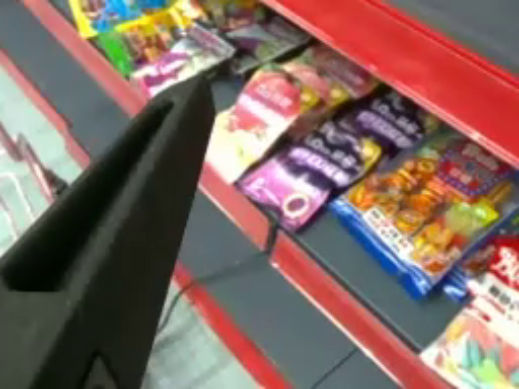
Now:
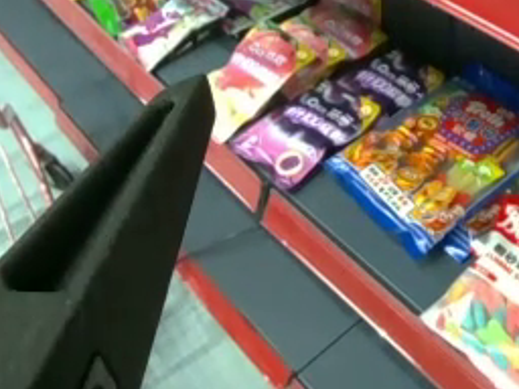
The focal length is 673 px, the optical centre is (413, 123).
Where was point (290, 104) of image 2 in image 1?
[296, 145]
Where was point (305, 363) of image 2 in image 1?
[309, 387]
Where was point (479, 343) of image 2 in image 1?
[474, 381]
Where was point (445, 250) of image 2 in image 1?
[443, 290]
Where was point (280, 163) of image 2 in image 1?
[287, 204]
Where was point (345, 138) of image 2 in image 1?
[348, 180]
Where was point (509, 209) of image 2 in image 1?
[503, 252]
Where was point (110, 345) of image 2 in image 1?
on the gripper
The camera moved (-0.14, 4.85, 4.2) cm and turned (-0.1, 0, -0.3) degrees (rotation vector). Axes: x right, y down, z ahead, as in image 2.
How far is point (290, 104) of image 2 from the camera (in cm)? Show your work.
Match in image 1: (296, 145)
Lens distortion: small
Without the rotation = (296, 145) rotated by (0.1, 0, 0.3) degrees = (296, 143)
Disparity in y = 143 − 104 = 39 px
Pixels from centre = 143 − 123 = 20 px
Depth = (focal length × move down − pixels from centre × move ahead) / disparity = (673 × 4.85 − 20 × 4.2) / 39 = (3264.05 − 84) / 39 = 3180.05 / 39 = 81.5 cm
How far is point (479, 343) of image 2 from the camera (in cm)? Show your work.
Match in image 1: (474, 381)
Lens distortion: small
Without the rotation = (474, 381) rotated by (0.1, 0, 0.3) degrees = (473, 380)
Disparity in y = 380 − 343 = 37 px
Pixels from centre = 380 − 123 = 257 px
Depth = (focal length × move down − pixels from centre × move ahead) / disparity = (673 × 4.85 − 257 × 4.2) / 37 = (3264.05 − 1079.4) / 37 = 2184.65 / 37 = 59.0 cm
